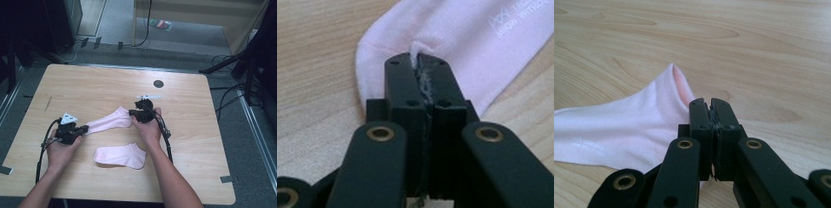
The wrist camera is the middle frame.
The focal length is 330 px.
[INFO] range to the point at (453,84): 88 mm.
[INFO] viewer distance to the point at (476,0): 120 mm.
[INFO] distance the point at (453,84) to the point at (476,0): 47 mm.
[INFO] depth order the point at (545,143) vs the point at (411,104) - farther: The point at (545,143).
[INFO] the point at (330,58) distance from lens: 115 mm.
